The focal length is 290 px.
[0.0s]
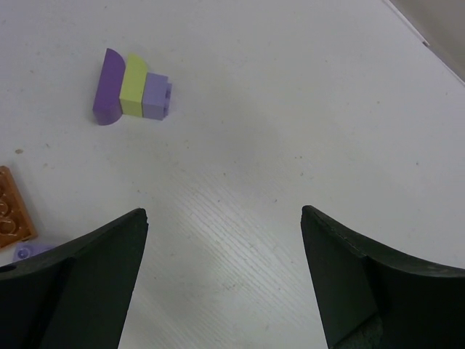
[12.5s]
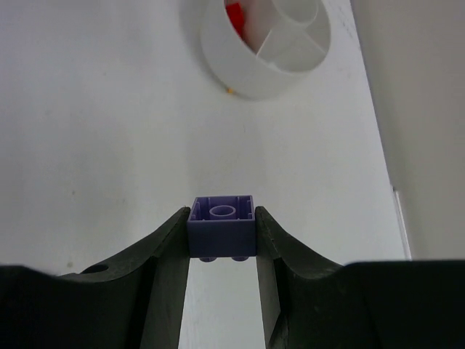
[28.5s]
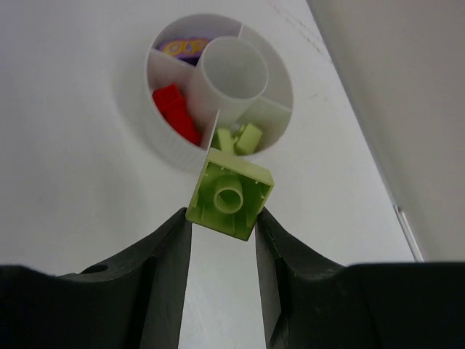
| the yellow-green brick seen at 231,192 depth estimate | 14.0cm. |
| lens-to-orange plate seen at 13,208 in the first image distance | 23.0cm. |
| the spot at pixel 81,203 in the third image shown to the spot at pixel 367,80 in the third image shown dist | 44.6cm. |
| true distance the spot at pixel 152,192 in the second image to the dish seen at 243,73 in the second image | 17.0cm. |
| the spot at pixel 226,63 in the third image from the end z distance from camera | 32.3cm. |
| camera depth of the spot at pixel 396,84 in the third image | 42.2cm. |
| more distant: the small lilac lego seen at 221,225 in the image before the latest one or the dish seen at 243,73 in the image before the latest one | The dish. |
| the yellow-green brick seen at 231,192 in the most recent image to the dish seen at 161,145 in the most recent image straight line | 16.5cm. |
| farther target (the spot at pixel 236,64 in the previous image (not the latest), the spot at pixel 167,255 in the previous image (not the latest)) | The spot at pixel 236,64 in the previous image (not the latest). |
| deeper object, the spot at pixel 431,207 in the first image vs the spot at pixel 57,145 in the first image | The spot at pixel 431,207 in the first image. |
